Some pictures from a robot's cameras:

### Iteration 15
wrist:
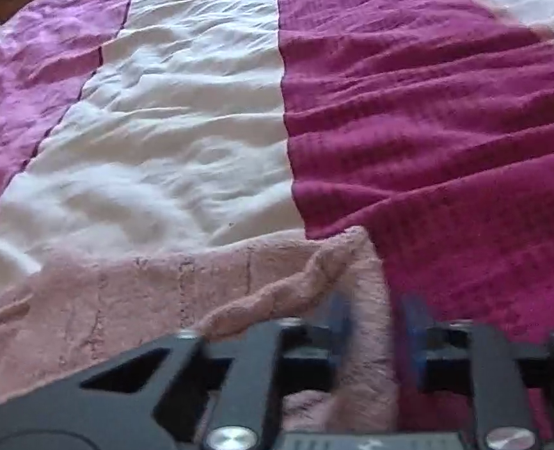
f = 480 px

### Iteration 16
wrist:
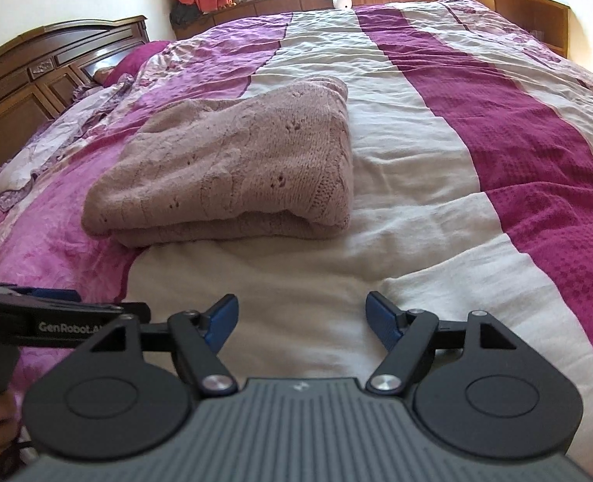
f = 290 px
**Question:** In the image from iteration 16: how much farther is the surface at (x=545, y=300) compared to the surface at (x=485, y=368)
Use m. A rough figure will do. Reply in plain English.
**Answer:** By about 0.05 metres.

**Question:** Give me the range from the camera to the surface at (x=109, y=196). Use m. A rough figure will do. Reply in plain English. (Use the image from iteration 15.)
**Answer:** 0.31 metres from the camera.

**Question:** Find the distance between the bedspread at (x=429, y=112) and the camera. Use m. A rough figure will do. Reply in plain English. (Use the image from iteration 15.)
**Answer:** 0.24 metres, roughly.

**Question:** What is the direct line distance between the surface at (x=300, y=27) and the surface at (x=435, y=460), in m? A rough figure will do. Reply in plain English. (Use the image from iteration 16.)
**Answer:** About 1.23 metres apart.

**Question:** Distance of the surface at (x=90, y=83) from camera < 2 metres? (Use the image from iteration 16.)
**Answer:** Yes

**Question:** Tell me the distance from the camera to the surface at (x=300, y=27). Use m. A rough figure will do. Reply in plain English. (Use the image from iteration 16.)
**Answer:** Close to 0.90 metres.

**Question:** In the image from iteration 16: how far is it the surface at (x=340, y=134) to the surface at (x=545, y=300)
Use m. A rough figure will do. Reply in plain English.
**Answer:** Best guess: 0.16 metres.

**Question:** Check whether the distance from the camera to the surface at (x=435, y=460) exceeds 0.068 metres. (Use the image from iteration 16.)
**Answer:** No

